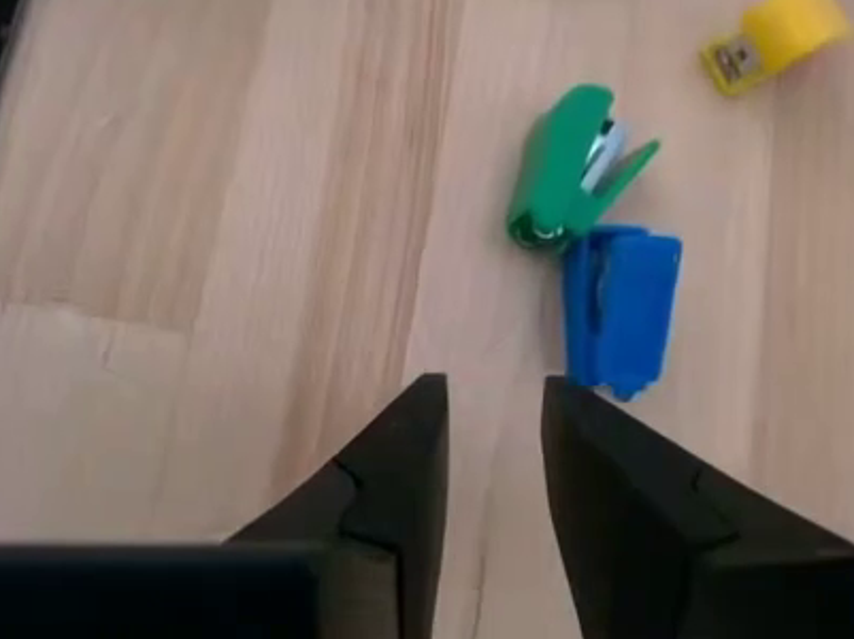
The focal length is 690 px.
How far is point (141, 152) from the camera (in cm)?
15.1
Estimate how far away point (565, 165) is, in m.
0.16
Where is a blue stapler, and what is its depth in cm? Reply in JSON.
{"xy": [622, 260], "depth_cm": 15.2}
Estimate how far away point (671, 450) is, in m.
0.08
